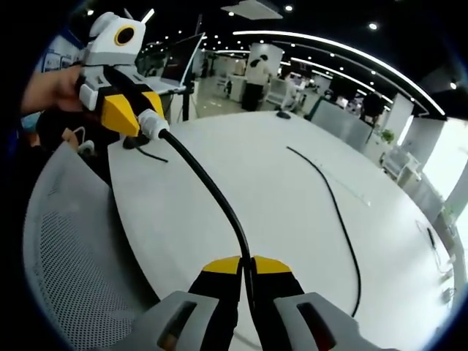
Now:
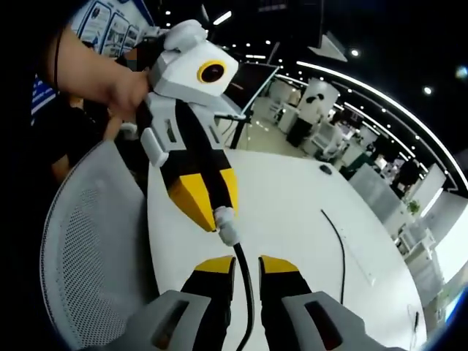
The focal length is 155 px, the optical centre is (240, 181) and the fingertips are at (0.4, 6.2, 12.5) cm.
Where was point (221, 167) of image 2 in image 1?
[143, 90]
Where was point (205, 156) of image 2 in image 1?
[127, 87]
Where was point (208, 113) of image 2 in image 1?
[130, 68]
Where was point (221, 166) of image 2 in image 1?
[142, 90]
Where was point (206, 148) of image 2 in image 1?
[128, 83]
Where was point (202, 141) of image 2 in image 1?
[125, 81]
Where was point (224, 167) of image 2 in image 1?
[146, 90]
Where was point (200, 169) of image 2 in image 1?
[123, 92]
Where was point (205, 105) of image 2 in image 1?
[128, 64]
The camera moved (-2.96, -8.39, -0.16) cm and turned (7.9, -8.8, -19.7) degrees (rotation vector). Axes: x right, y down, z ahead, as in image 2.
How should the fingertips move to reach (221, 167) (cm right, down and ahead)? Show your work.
Same point in image 1: (143, 90)
Lens distortion: too large to triangulate
Depth ≈ 13.7 cm
Right of the camera = (x - centre x) * depth / focal length = (221 - 240) * 13.7 / 155 = -1.7 cm
Down from the camera = (y - centre y) * depth / focal length = (167 - 181) * 13.7 / 155 = -1.2 cm
Offset = (right, down, depth) - fingertips = (-1.7, -1.2, 13.7) - (0.4, 6.2, 12.5) = (-2.1, -7.4, 1.2) cm
Would the fingertips close on that exact spot? no
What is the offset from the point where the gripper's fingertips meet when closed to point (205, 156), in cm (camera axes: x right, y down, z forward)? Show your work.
Same point in image 1: (127, 87)
Lens distortion: too large to triangulate
Depth ≈ 13.5 cm
Right of the camera ≈ -3.2 cm
Down from the camera ≈ -2.3 cm
Offset = (right, down, depth) - fingertips = (-3.2, -2.3, 13.5) - (0.4, 6.2, 12.5) = (-3.6, -8.5, 1.0) cm
Would the fingertips close on that exact spot? no
